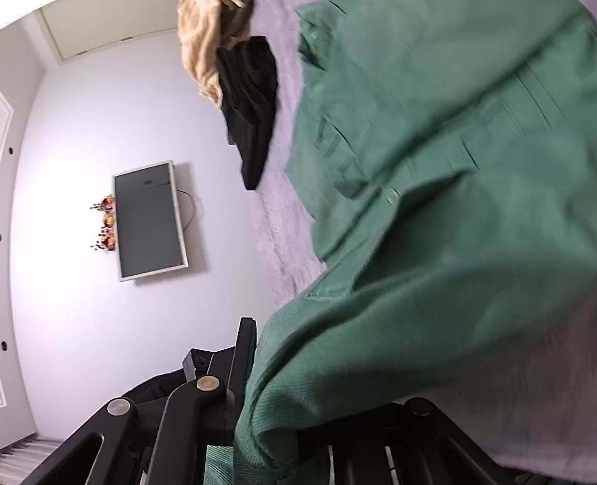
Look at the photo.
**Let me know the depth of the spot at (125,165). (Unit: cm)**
~163.7 centimeters

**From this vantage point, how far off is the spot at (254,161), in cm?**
~77.2 centimeters

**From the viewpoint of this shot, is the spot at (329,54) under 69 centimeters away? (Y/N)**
Y

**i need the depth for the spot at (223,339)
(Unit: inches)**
~59.9 inches

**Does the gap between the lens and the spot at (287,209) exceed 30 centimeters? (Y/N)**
Y

